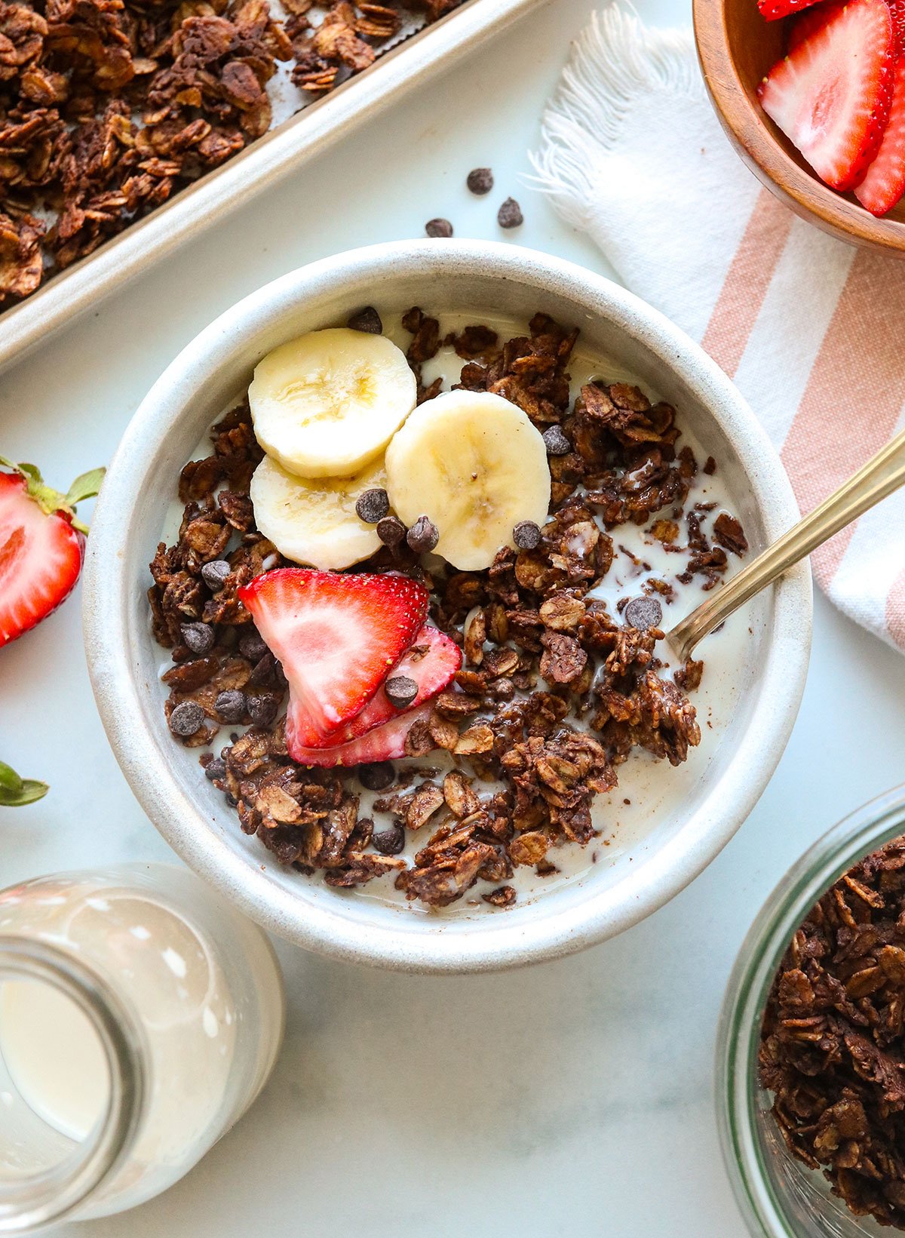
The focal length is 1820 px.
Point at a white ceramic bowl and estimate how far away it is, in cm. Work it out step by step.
Location: (144, 658)
Endpoints: (307, 266), (555, 955)
Size in pixels = sqrt((555 - 307)^2 + (955 - 266)^2) = 732 px
Actual size: about 14.2 cm
Distance from the camera = focal length * actual size / size in pixels = 1820 * 14.2 / 732 = 35.3 cm
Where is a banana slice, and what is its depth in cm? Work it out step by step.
Location: (469, 473)
Endpoints: (441, 395), (495, 554)
Size in pixels = sqrt((495 - 441)^2 + (554 - 395)^2) = 168 px
Actual size: about 3.3 cm
Distance from the camera = focal length * actual size / size in pixels = 1820 * 3.3 / 168 = 35.8 cm
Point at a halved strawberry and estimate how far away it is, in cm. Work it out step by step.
Location: (333, 639)
Endpoints: (289, 751), (363, 572)
Size in pixels = sqrt((363 - 289)^2 + (751 - 572)^2) = 194 px
Actual size: about 3.7 cm
Distance from the camera = focal length * actual size / size in pixels = 1820 * 3.7 / 194 = 34.7 cm
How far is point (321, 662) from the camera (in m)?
0.351
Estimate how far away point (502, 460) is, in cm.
35.9
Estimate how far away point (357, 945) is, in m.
0.344
